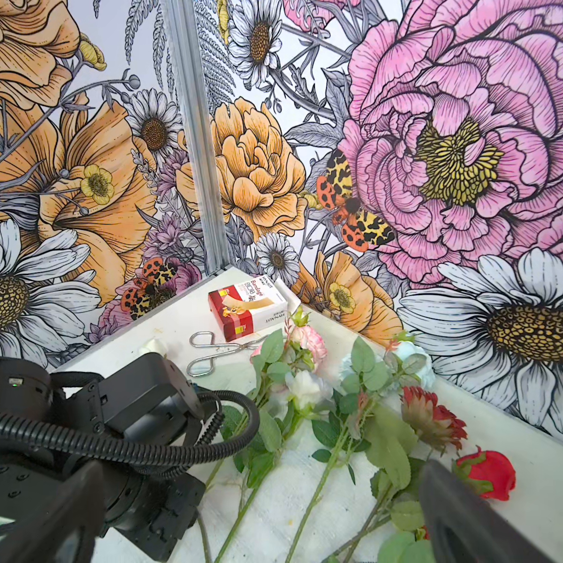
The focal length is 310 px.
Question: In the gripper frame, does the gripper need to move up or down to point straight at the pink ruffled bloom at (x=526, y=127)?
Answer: up

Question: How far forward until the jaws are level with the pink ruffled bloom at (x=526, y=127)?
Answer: 0.297 metres

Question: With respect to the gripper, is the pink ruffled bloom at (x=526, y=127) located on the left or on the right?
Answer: right

